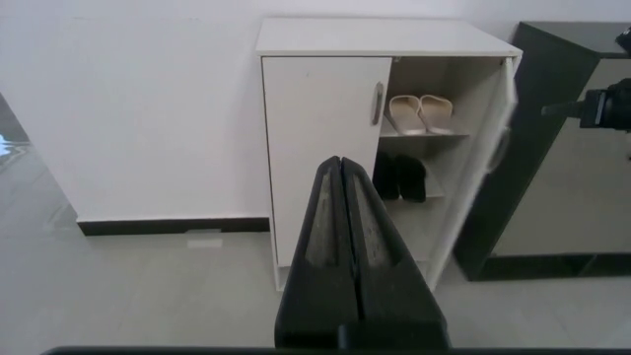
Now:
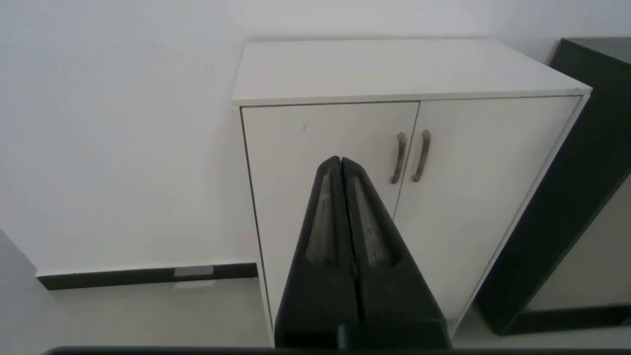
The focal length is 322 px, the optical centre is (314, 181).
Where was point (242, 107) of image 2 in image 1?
[262, 57]
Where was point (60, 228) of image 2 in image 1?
[102, 177]
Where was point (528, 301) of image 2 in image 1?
[492, 248]
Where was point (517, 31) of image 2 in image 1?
[481, 15]
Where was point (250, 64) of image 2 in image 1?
[268, 32]
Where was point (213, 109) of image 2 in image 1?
[235, 75]
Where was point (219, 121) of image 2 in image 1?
[239, 85]
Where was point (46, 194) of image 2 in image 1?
[94, 145]
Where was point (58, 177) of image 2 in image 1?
[105, 130]
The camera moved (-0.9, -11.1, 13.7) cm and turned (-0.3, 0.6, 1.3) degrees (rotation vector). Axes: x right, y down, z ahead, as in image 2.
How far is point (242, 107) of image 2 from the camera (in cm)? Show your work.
Same point in image 1: (262, 57)
Lens distortion: small
With the camera's turn undone = (262, 57) rotated by (0.3, -0.6, -1.3) degrees = (256, 56)
Disparity in y = 56 - 107 = -51 px
Pixels from centre = 56 - 181 = -125 px
Depth = (focal length * move down - pixels from centre * move ahead) / disparity = (322 * (-11.1) - (-125) * 13.7) / (-51) = (-3574.2 - (-1712.5)) / (-51) = -1861.7 / (-51) = 36.5 cm
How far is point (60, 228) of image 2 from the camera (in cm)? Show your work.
Same point in image 1: (102, 177)
Lens distortion: small
With the camera's turn undone = (102, 177) rotated by (0.3, -0.6, -1.3) degrees = (97, 180)
Disparity in y = 180 - 228 = -48 px
Pixels from centre = 180 - 181 = -1 px
Depth = (focal length * move down - pixels from centre * move ahead) / disparity = (322 * (-11.1) - (-1) * 13.7) / (-48) = (-3574.2 - (-13.7)) / (-48) = -3560.5 / (-48) = 74.2 cm
